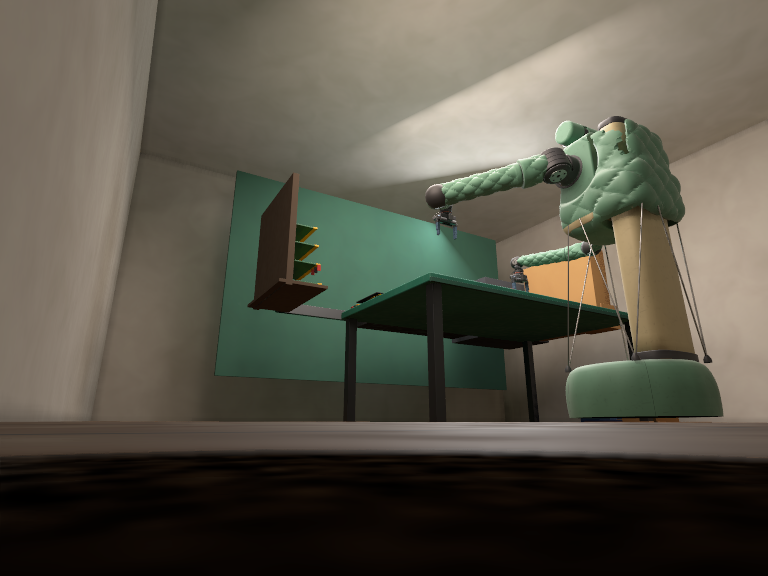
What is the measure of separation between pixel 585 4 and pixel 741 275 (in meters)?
2.78

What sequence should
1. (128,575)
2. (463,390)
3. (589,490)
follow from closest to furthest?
(128,575) → (589,490) → (463,390)

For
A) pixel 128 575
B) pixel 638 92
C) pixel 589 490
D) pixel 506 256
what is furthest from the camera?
pixel 506 256

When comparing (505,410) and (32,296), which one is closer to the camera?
(32,296)

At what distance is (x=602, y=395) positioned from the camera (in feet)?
5.38

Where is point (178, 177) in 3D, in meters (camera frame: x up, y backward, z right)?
(1.148, -4.617, -2.136)

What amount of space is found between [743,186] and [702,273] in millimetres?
846

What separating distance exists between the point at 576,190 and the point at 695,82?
2520mm

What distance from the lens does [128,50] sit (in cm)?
151.8

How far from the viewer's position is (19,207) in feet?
1.74

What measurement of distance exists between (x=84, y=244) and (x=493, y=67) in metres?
3.16

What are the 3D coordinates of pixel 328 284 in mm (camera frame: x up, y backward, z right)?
(33, -4246, -530)

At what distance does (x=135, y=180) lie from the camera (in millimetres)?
4392

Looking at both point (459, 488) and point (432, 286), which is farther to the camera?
point (432, 286)

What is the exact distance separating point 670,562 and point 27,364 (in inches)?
35.52

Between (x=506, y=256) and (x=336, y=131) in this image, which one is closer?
(x=336, y=131)

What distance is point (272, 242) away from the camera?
9.559ft

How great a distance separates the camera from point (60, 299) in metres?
0.97

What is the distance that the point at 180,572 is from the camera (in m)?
0.16

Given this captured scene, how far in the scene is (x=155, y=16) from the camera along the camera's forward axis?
291.2 cm

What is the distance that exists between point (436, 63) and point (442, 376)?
2435 mm

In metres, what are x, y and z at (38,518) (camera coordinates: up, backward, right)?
(-0.126, -0.243, -0.189)

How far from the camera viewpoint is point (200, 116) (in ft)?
12.97
